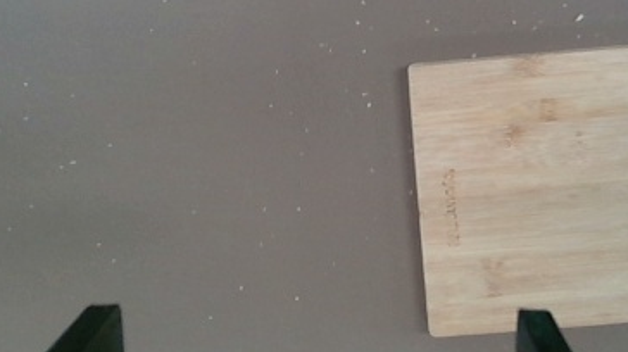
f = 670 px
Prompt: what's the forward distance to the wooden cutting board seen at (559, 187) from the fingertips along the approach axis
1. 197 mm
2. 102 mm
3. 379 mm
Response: 3.

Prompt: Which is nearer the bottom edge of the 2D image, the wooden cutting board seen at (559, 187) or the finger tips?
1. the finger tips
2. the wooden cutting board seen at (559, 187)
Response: 1.

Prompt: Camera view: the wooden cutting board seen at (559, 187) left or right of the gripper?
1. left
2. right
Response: 2.

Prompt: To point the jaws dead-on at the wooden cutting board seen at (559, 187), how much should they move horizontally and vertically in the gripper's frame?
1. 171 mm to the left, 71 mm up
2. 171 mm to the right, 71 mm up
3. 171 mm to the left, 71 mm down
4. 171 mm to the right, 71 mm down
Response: 4.

